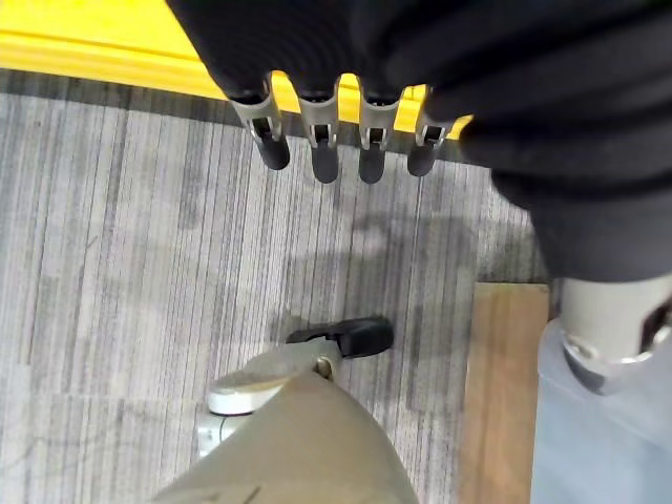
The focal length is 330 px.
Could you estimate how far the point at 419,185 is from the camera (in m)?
0.61

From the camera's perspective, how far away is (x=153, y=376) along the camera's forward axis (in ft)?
1.95

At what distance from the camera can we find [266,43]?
2.73 inches

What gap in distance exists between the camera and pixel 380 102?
4.50 inches

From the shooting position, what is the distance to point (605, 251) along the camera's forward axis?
0.07 metres

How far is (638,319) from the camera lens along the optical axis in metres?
0.07

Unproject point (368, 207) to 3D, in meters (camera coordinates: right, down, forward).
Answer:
(0.046, -0.119, 0.609)

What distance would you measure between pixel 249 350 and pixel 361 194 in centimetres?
35.4

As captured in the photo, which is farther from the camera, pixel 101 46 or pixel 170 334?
pixel 170 334

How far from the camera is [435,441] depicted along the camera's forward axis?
616 millimetres

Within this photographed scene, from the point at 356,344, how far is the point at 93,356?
466 mm

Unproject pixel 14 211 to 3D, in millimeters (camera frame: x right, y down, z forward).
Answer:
(-579, -106, 574)

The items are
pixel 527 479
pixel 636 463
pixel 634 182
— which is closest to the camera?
pixel 634 182

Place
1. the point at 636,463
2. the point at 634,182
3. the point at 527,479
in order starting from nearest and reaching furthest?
the point at 634,182, the point at 636,463, the point at 527,479

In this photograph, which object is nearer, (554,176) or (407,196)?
(554,176)

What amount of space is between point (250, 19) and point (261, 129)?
67 millimetres

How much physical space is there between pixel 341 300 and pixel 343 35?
558 millimetres

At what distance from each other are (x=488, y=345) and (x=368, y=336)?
22.9 cm

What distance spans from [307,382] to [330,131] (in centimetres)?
17.2

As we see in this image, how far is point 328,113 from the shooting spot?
0.12 metres

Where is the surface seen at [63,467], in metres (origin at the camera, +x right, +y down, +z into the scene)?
(-0.502, 0.352, 0.585)

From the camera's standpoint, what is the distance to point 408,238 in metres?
0.61

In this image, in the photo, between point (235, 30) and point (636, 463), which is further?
point (636, 463)
